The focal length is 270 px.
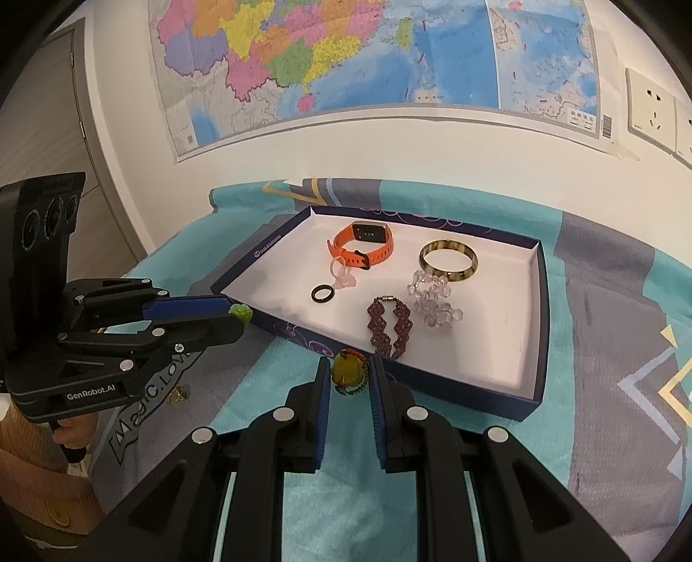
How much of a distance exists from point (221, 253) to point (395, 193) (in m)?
0.267

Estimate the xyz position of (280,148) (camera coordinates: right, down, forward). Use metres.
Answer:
(-0.119, -0.267, 0.404)

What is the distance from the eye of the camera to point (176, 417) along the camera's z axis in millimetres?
175

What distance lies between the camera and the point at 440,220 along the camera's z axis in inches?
10.68

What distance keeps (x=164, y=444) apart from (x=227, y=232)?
1.173 feet

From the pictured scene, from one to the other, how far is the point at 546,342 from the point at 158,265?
53.9cm

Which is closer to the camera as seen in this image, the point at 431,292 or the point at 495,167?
the point at 431,292

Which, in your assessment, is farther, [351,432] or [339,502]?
[351,432]

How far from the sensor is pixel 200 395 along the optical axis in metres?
0.191

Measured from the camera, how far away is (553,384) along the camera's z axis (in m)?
0.145

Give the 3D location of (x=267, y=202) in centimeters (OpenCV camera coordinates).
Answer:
(-15.6, -18.6, 47.3)

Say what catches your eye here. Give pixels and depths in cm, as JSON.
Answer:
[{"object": "yellow stone", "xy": [349, 372], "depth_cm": 11.9}]

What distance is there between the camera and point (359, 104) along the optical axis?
0.965 ft

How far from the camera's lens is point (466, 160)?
280mm

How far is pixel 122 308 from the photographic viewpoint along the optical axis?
12.4cm

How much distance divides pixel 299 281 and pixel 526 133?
0.322 metres

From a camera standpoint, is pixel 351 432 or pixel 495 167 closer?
pixel 351 432

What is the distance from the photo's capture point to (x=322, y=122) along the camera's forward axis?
0.339 metres
